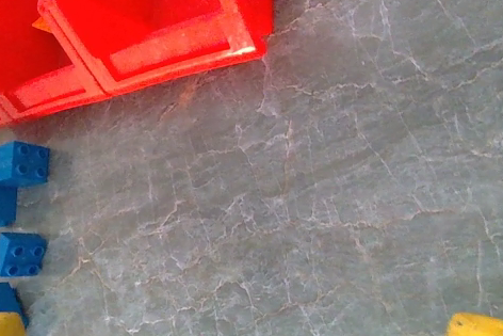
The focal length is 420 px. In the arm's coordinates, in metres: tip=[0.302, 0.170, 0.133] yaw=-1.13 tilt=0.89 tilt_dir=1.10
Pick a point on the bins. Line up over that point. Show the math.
Bins: pixel (155, 42)
Going straight down, the gripper lands at: (393, 300)
Gap right in the picture: about -0.106 m
Gap up in the picture: about 0.138 m
Picture right, in the arm's axes = (cos(yaw), sin(yaw)) = (cos(-1.13), sin(-1.13)) = (0.427, -0.904)
Picture up, in the arm's axes = (-sin(yaw), cos(yaw)) = (0.904, 0.427)
Move = gap right * picture right + gap up * picture up = -0.106 * (0.427, -0.904) + 0.138 * (0.904, 0.427) = (0.079, 0.155) m
Goal = tip + move = (0.302, 0.170) + (0.079, 0.155) = (0.381, 0.325) m
Distance to move = sqrt(0.079^2 + 0.155^2) = 0.174 m
Lined up before the move (within 0.02 m)? 0.174 >= 0.02, so no
